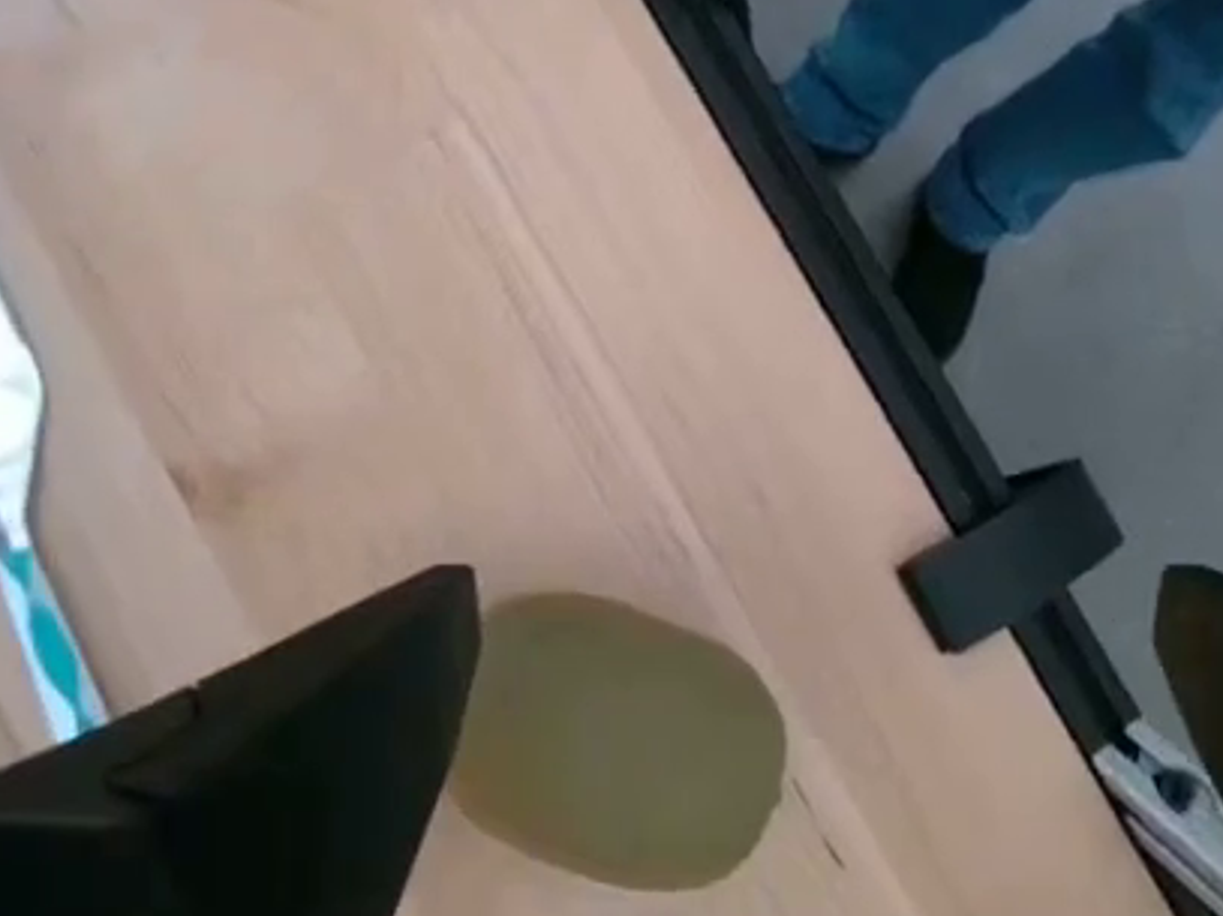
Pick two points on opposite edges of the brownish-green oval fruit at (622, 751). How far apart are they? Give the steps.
Physical size ≈ 4.5 cm
Endpoints: (591, 874), (655, 621)
Size in the image = √((655 − 591)² + (874 − 621)²) = 261 px
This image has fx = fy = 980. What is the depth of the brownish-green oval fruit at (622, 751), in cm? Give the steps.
Distance = focal length × physical size ÷ size in the image = 980 × 4.5 ÷ 261 = 16.9 cm
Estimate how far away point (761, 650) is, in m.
0.226
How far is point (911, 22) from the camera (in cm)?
92.5
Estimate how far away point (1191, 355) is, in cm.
126.1
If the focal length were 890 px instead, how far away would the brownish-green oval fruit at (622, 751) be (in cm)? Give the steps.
Distance = focal length × physical size ÷ size in the image = 890 × 4.5 ÷ 261 = 15.3 cm
